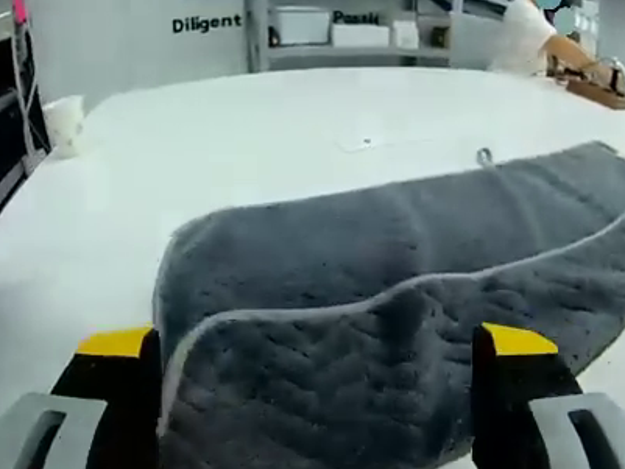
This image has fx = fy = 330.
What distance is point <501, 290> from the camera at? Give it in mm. The depth is 187mm.
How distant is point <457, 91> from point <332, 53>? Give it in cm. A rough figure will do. roughly 155cm
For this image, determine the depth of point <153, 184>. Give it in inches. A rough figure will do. Close to 12in.
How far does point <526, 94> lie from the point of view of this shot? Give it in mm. It's about 736mm away.
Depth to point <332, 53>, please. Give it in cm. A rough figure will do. About 196cm.
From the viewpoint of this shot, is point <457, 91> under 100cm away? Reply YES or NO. YES
